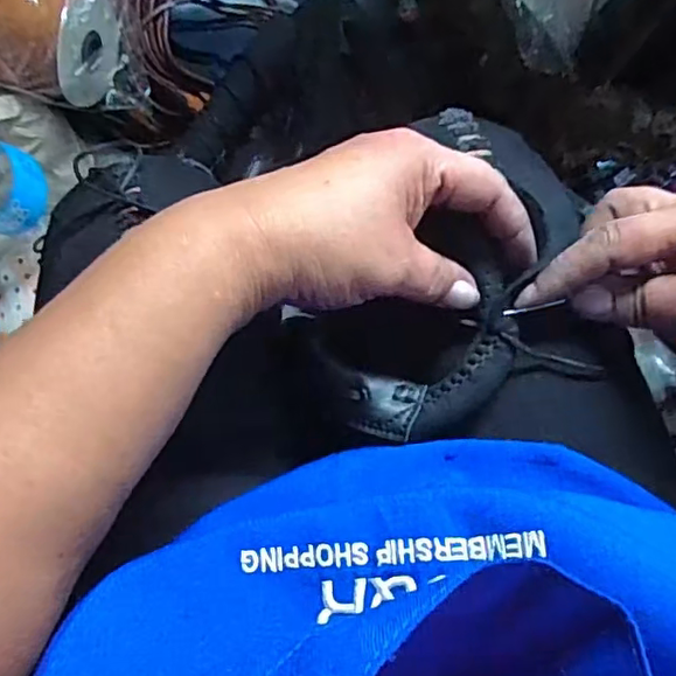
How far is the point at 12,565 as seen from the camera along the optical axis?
0.18 m

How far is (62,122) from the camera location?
713 millimetres

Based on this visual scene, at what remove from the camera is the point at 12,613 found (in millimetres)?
182

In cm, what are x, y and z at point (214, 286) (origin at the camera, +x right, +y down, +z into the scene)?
(-4.2, -1.7, 22.4)

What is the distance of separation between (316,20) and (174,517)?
632mm

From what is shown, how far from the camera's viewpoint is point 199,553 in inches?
7.35

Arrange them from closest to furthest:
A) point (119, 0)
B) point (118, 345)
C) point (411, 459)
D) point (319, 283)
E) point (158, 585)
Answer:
point (158, 585)
point (118, 345)
point (319, 283)
point (411, 459)
point (119, 0)

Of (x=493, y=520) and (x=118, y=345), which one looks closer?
(x=493, y=520)

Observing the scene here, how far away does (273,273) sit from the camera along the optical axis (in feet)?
0.78

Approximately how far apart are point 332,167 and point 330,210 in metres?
0.02

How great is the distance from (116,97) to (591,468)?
2.057ft

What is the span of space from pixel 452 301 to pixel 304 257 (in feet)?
0.28

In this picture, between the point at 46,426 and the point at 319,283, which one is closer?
the point at 46,426

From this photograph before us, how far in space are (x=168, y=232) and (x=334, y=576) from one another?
0.12m

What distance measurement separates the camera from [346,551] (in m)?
0.19

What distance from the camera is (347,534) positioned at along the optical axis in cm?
18.8

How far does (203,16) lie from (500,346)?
1.960 feet

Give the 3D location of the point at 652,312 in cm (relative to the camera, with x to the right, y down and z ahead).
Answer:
(12.9, -1.0, 28.8)

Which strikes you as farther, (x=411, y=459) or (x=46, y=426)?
(x=411, y=459)

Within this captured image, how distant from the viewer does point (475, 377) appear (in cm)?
30.2

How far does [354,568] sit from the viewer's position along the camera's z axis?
185 millimetres

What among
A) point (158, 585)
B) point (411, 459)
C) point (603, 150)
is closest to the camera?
point (158, 585)

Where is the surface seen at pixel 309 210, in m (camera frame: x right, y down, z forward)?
(-0.010, -0.044, 0.239)
